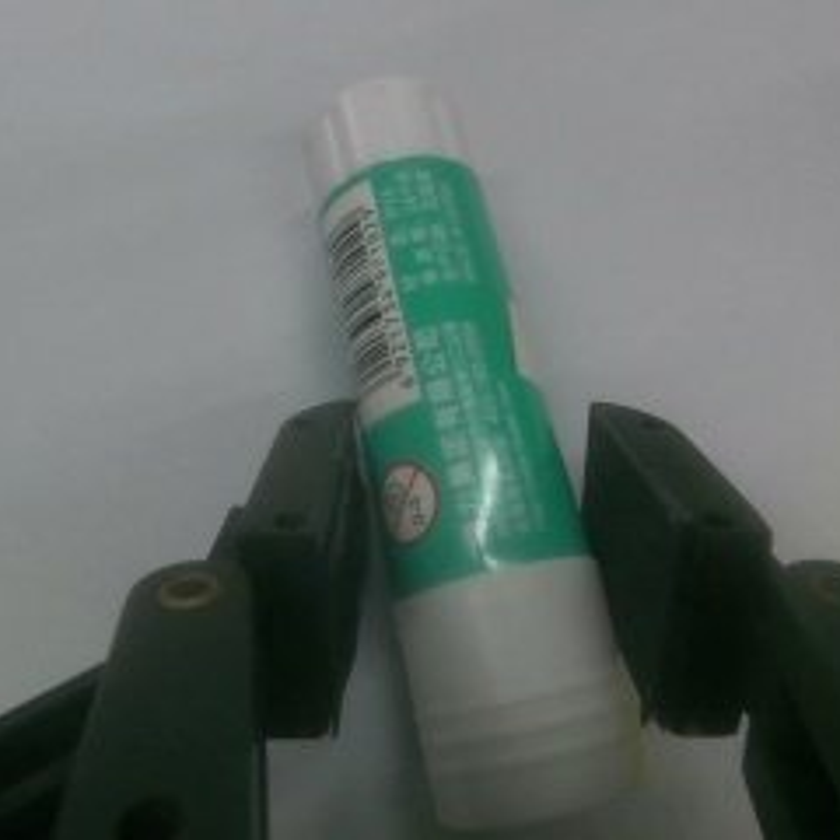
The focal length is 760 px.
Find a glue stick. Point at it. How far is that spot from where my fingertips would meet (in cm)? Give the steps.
Where the fingertips would meet: pixel (464, 470), depth ≈ 11.4 cm
Glue stick: pixel (519, 687), depth ≈ 7.4 cm
Ahead = object depth - fingertip depth = 7.4 - 11.4 = -4.0 cm
Right of the fingertips ≈ 0.2 cm
Down from the fingertips ≈ 1.9 cm
Straight-line distance = √(ahead² + right² + down²) = √((-4.0)² + 0.2² + 1.9²) = 4.4 cm
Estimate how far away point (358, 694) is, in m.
0.10
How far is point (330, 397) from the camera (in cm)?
11.7
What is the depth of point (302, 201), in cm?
12.9
